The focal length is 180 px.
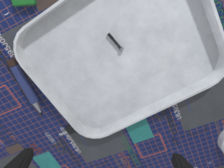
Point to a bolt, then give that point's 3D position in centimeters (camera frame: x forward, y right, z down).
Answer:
(115, 42), at (31.9, 0.6, -7.2)

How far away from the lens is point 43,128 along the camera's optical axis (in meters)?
0.406

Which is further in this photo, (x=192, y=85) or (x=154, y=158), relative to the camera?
(x=154, y=158)

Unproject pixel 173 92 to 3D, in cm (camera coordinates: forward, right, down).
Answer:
(37.2, 12.2, 1.8)

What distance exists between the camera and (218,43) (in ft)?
1.058

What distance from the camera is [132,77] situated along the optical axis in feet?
1.165

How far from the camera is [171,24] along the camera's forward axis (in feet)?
1.035

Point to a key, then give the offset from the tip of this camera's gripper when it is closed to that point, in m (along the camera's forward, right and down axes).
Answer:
(68,130), offset (0.293, -0.093, 0.062)

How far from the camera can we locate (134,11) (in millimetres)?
305

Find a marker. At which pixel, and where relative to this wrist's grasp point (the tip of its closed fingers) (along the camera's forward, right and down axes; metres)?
(24, 83), offset (0.228, -0.162, -0.045)

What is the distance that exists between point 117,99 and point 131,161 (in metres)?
0.182

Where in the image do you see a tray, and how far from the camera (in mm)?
[130, 78], 356 mm

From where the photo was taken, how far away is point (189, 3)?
0.990 feet

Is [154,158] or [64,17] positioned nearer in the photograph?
[64,17]

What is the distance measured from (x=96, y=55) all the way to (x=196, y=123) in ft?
0.876

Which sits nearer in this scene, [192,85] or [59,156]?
[192,85]

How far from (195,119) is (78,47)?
0.292 m

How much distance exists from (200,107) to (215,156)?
15.6cm

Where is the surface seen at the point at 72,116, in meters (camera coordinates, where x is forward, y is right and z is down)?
(0.379, -0.084, 0.068)

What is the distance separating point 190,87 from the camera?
1.177 feet

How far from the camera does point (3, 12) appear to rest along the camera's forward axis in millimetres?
302
